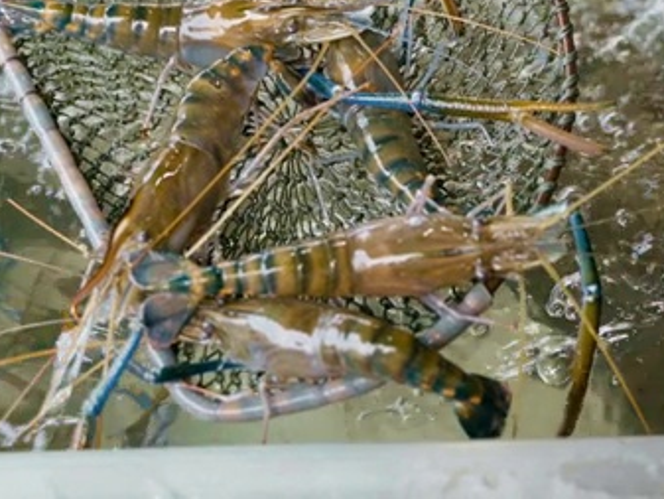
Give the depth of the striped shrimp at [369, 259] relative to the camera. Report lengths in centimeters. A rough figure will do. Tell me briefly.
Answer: Approximately 72 cm.
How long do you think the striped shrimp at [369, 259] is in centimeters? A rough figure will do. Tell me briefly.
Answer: 19 cm.
